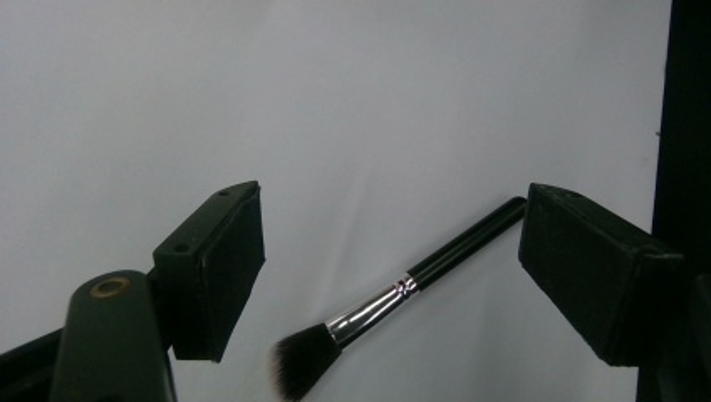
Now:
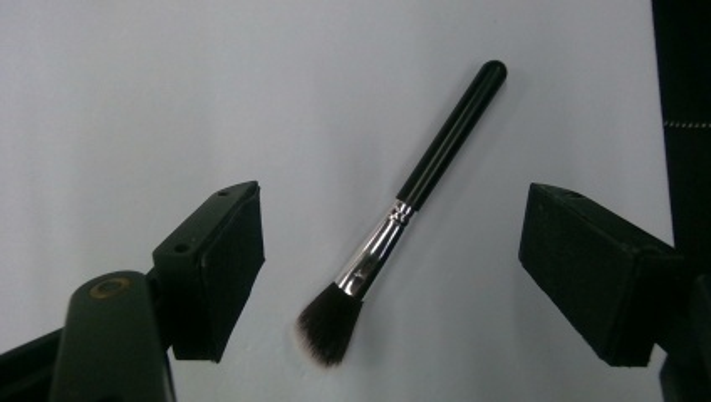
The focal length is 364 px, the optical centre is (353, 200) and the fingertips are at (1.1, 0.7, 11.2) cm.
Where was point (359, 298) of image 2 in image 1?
[340, 348]
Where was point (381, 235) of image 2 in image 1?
[381, 298]
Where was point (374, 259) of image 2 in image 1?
[368, 317]
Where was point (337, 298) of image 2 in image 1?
[322, 338]
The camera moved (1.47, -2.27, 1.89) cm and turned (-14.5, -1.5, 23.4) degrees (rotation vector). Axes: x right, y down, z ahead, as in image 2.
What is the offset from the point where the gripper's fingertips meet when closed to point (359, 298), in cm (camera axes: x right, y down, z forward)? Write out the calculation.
In image 1: (340, 348)
Lens distortion: small
With the camera's turn undone = (340, 348) rotated by (14.5, 1.5, -23.4) degrees = (388, 243)
Disparity in y = 243 - 298 = -55 px
Pixels from centre = 243 - 200 = 43 px
Depth = (focal length · move down - pixels from centre · move ahead) / disparity = (364 · (-2.27) - 43 · 1.89) / (-55) = (-826.28 - 81.27) / (-55) = -907.55 / (-55) = 16.5 cm
Right of the camera = (x - centre x) · depth / focal length = (359 - 353) · 16.5 / 364 = 0.3 cm
Down from the camera = (y - centre y) · depth / focal length = (298 - 200) · 16.5 / 364 = 4.4 cm
Offset = (right, down, depth) - fingertips = (0.3, 4.4, 16.5) - (1.1, 0.7, 11.2) = (-0.8, 3.7, 5.3) cm
Would the fingertips close on that exact spot? no
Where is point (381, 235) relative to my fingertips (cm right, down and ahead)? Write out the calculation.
In image 1: (381, 298)
Lens distortion: small
With the camera's turn undone = (381, 298) rotated by (14.5, 1.5, -23.4) degrees = (407, 186)
Disparity in y = 186 - 235 = -49 px
Pixels from centre = 186 - 200 = -14 px
Depth = (focal length · move down - pixels from centre · move ahead) / disparity = (364 · (-2.27) - (-14) · 1.89) / (-49) = (-826.28 - (-26.46)) / (-49) = -799.82 / (-49) = 16.3 cm
Right of the camera = (x - centre x) · depth / focal length = (381 - 353) · 16.3 / 364 = 1.3 cm
Down from the camera = (y - centre y) · depth / focal length = (235 - 200) · 16.3 / 364 = 1.6 cm
Offset = (right, down, depth) - fingertips = (1.3, 1.6, 16.3) - (1.1, 0.7, 11.2) = (0.2, 0.9, 5.1) cm
Would the fingertips close on that exact spot? no
